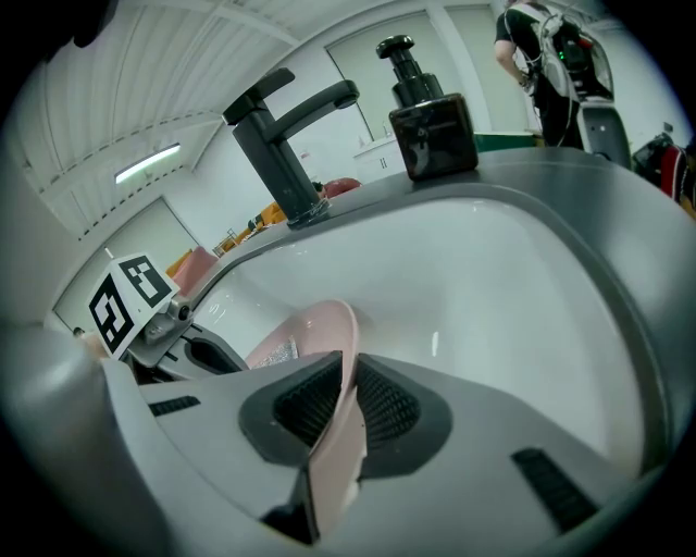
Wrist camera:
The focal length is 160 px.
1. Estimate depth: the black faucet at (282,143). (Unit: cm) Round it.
16
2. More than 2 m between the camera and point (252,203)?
yes
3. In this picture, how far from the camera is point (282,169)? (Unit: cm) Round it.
17
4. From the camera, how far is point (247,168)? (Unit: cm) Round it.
260
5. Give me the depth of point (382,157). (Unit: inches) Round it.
70
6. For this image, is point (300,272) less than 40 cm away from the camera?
yes
